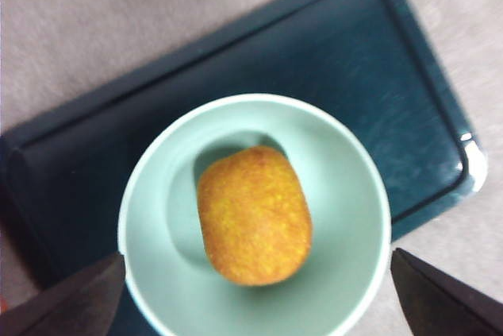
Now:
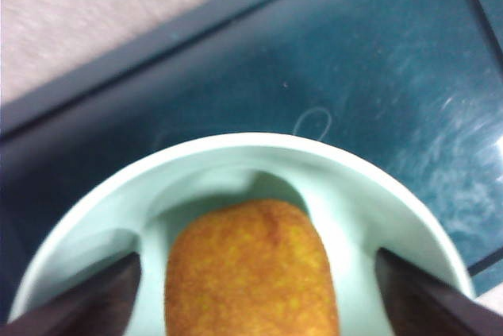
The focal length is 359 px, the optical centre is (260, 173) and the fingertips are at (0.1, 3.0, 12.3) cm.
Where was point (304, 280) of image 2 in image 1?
[283, 185]
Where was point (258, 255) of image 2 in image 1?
[253, 172]
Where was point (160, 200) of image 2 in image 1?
[190, 152]
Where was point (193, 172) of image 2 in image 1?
[210, 131]
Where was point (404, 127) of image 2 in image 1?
[355, 113]
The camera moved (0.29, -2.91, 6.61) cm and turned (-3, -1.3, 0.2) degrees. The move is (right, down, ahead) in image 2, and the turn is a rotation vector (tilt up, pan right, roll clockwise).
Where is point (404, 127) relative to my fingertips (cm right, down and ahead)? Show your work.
Same point in image 1: (355, 113)
Lens distortion: small
Without the rotation = (355, 113) rotated by (3, 1.3, -0.2) degrees = (365, 93)
Disparity in x = 365 - 404 = -39 px
Pixels from centre = 365 - 260 = 105 px
Depth = (focal length * move right - pixels from centre * move ahead) / disparity = (359 * 0.29 - 105 * 6.61) / (-39) = (104.11 - 694.05) / (-39) = -589.94 / (-39) = 15.1 cm
Right of the camera = (x - centre x) * depth / focal length = (404 - 260) * 15.1 / 359 = 6.1 cm
Down from the camera = (y - centre y) * depth / focal length = (127 - 173) * 15.1 / 359 = -1.9 cm
From the fingertips = (right, down, depth) - fingertips = (6.1, -1.9, 15.1) - (0.1, 3.0, 12.3) = (6.0, -4.9, 2.8) cm
Between the fingers? no
